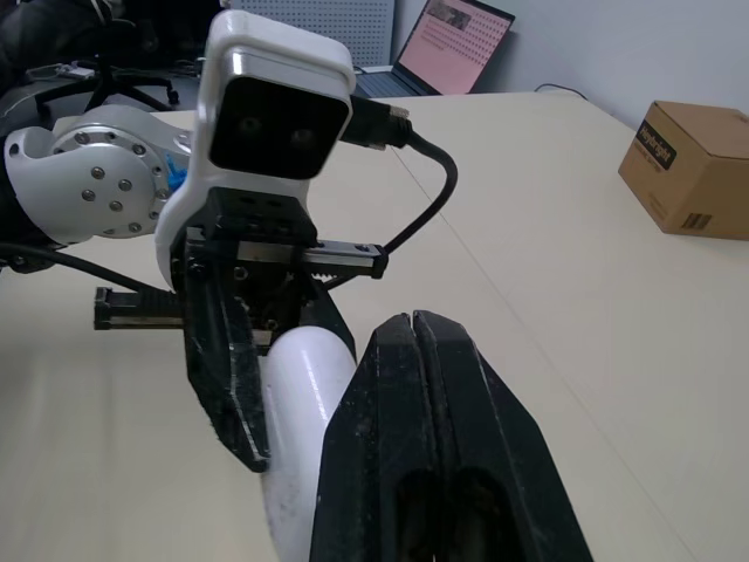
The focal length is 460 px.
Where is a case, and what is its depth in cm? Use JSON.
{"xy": [308, 433], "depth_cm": 8.4}
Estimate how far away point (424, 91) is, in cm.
103.4
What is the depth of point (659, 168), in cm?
50.0
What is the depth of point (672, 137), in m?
0.48
